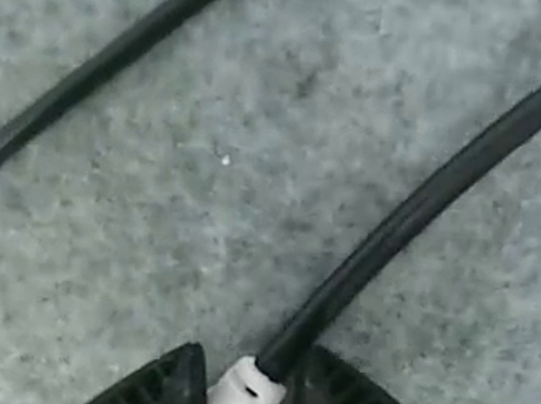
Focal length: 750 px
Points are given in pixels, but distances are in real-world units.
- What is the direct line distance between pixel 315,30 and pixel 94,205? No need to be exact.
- about 44 millimeters
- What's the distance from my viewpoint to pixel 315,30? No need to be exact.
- about 111 millimeters
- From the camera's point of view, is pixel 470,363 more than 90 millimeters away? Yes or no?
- yes
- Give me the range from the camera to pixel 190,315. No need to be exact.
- about 123 millimeters
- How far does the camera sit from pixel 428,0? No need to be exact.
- about 109 millimeters
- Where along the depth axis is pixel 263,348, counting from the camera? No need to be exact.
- about 123 millimeters
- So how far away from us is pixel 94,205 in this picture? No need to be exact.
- about 120 millimeters
